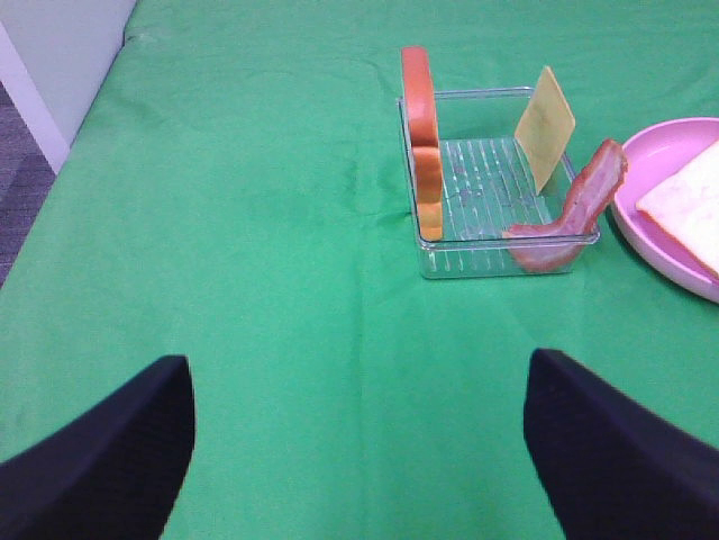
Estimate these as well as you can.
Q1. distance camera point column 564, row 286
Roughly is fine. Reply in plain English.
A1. Around 438 mm.

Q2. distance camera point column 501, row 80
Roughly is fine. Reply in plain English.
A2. Around 622 mm.

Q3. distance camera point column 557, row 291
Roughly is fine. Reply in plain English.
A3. Around 435 mm.

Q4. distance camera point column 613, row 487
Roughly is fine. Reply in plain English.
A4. Around 86 mm.

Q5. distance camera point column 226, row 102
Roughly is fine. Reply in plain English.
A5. Around 604 mm.

